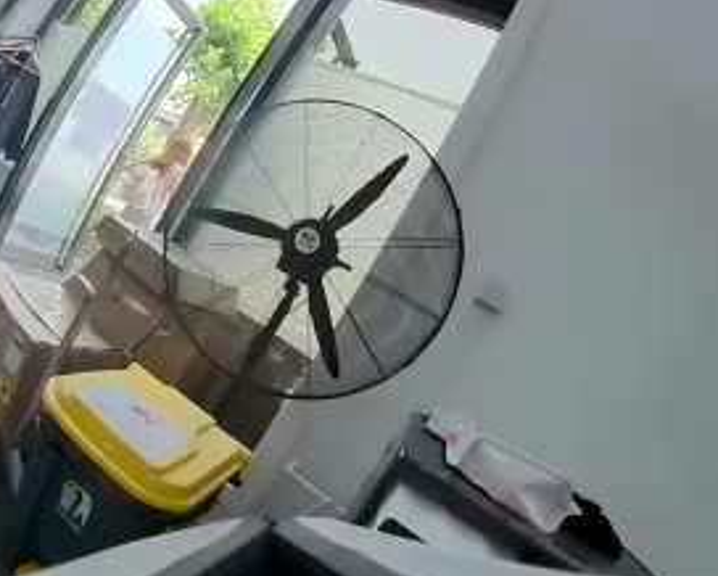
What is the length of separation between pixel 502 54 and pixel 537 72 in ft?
0.457

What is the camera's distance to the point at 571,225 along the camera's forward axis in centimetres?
124.6

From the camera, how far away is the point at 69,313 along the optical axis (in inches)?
43.85

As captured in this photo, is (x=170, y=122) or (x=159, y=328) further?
(x=170, y=122)

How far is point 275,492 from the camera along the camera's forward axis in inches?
47.84

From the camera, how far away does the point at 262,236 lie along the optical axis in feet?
3.326

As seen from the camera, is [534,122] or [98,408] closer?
[98,408]

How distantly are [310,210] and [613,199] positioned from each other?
3.192 feet

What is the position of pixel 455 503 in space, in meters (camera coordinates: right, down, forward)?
(0.123, 0.252, 0.441)

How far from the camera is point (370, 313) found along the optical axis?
1.111m

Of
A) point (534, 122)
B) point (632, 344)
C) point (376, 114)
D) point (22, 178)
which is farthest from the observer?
point (22, 178)

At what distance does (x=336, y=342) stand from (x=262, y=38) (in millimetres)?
2512

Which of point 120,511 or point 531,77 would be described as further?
point 531,77

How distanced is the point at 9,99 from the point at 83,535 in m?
2.895

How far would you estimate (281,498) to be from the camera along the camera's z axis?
3.952 feet

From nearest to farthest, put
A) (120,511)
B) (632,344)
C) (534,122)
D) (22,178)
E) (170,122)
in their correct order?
1. (120,511)
2. (632,344)
3. (534,122)
4. (22,178)
5. (170,122)

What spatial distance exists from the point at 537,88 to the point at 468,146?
0.354m

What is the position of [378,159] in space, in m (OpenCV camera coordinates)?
(0.058, -0.341, 1.065)

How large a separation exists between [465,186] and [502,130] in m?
0.246

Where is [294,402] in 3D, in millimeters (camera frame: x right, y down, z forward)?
(-209, 384, 1279)

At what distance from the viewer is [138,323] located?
120.3 cm

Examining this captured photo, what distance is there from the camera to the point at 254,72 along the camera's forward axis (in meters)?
1.855

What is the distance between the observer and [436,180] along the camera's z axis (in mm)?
1071
